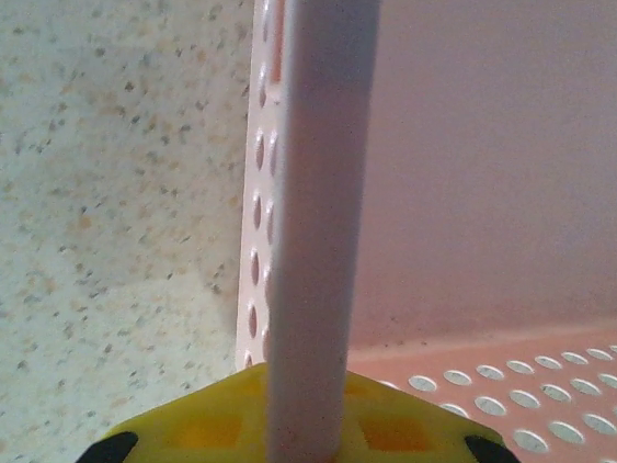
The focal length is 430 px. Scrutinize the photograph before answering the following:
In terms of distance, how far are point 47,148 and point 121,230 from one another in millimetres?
29

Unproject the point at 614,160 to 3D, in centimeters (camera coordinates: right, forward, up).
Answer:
(11.6, 16.4, 2.7)

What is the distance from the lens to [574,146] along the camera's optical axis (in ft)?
0.513

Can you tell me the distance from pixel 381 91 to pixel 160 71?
6.4cm

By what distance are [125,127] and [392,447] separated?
0.102 metres

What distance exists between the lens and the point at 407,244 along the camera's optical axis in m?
0.144

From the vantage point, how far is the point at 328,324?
5.1 centimetres

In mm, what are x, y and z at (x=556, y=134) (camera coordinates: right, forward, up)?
(87, 153, 34)

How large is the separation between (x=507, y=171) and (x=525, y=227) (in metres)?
0.024

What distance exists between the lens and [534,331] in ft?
0.562

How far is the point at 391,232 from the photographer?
0.141 m

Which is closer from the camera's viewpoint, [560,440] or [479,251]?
[560,440]

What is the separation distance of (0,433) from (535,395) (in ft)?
0.564

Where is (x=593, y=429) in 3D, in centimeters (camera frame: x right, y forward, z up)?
(8.9, 13.4, -6.2)

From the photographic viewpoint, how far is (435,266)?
0.492ft

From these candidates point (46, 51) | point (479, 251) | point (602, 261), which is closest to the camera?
point (46, 51)

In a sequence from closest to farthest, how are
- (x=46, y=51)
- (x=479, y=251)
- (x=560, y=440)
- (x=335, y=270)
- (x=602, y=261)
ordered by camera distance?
(x=335, y=270), (x=46, y=51), (x=560, y=440), (x=479, y=251), (x=602, y=261)

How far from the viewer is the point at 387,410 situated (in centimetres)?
7.1

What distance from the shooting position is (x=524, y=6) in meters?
0.136

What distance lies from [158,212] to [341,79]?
0.094 meters

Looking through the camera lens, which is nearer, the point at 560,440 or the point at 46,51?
the point at 46,51

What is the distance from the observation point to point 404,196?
139 millimetres
